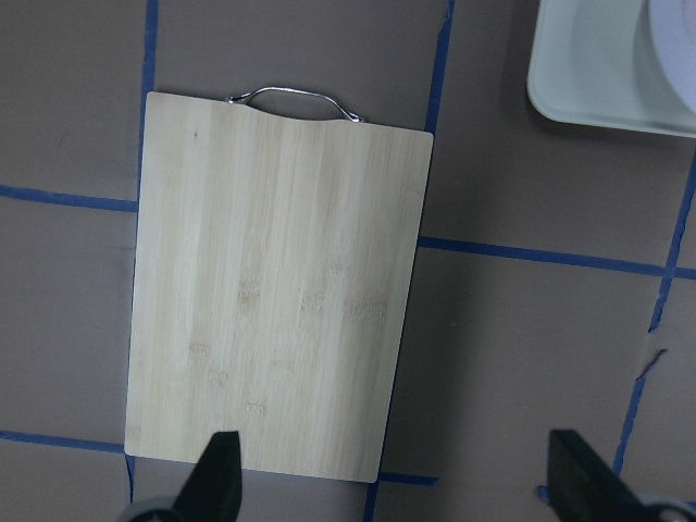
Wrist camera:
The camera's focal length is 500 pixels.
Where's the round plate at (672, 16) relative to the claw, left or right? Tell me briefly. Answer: Right for the round plate at (672, 16).
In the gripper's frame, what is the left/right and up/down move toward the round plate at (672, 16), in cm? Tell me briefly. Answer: Move the gripper 25.4cm to the right and 23.2cm up.
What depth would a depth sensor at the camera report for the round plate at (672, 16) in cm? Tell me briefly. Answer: Estimated at 41.8cm.
